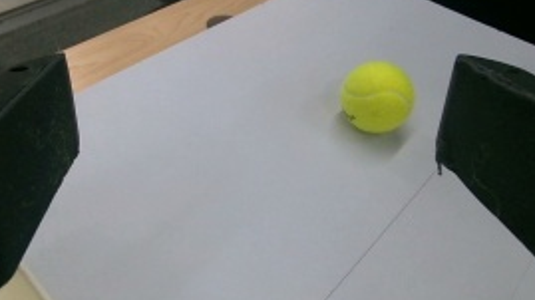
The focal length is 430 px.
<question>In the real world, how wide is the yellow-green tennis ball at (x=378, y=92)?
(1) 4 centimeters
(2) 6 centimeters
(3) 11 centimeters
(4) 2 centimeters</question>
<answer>2</answer>
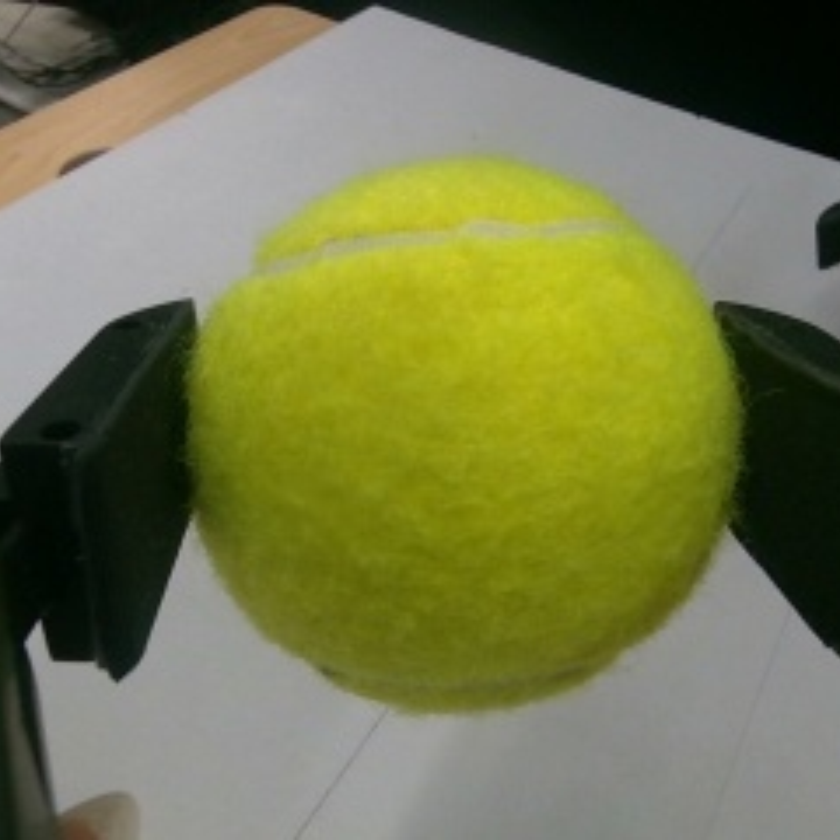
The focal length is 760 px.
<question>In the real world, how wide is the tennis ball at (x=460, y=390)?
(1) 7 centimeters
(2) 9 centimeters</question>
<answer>1</answer>
